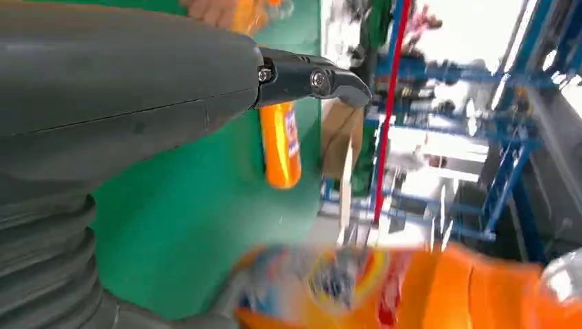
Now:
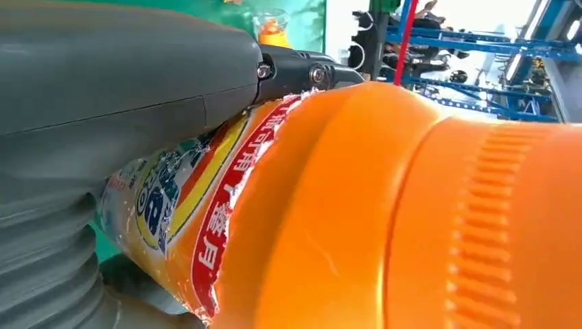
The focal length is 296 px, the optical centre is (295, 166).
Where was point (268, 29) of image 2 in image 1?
hidden
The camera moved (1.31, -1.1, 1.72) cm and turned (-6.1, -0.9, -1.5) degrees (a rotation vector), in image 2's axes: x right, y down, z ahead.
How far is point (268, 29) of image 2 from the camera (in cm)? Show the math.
In image 1: hidden, so can't triangulate
Estimated depth ≈ 47.6 cm
